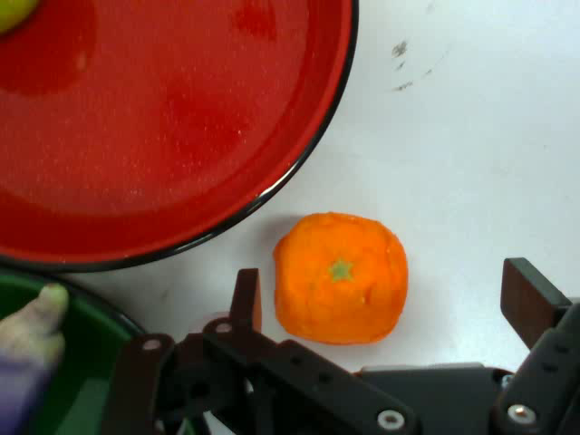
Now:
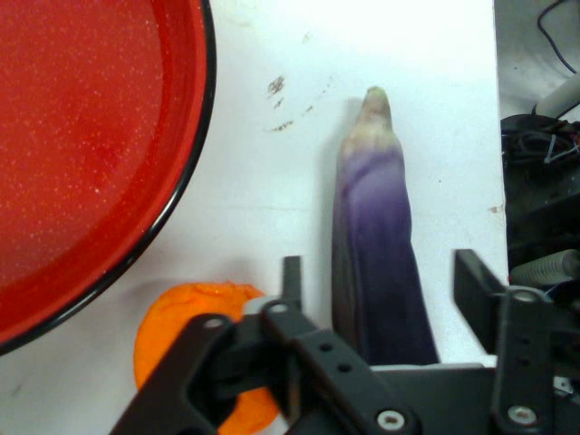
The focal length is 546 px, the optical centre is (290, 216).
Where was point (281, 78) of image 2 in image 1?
[404, 43]
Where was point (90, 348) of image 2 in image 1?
[227, 266]
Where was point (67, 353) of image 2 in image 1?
[208, 269]
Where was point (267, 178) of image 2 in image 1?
[386, 133]
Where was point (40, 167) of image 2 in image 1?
[191, 107]
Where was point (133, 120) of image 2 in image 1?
[273, 72]
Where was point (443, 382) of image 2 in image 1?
on the gripper
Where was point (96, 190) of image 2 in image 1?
[238, 131]
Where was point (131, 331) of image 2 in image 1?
[262, 255]
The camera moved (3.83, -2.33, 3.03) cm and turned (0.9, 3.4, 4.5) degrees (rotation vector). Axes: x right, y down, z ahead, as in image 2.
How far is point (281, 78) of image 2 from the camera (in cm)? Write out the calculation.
Match in image 1: (404, 43)
Lens distortion: small
Corrected for the turn = (404, 43) rotated by (-0.9, -3.4, -4.5) degrees = (357, 47)
Shift in x = 357 - 281 = 76 px
Pixels from centre = 357 - 290 = 67 px
Depth = (focal length * move right - pixels from centre * move ahead) / shift = (546 * 3.83 - 67 * 3.03) / 76 = (2091.18 - 203.01) / 76 = 1888.17 / 76 = 24.8 cm
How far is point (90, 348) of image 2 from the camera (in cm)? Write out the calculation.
Match in image 1: (227, 266)
Lens distortion: small
Corrected for the turn = (227, 266) rotated by (-0.9, -3.4, -4.5) degrees = (198, 281)
Shift in x = 198 - 90 = 108 px
Pixels from centre = 198 - 290 = -92 px
Depth = (focal length * move right - pixels from centre * move ahead) / shift = (546 * 3.83 - (-92) * 3.03) / 108 = (2091.18 - (-278.76)) / 108 = 2369.94 / 108 = 21.9 cm
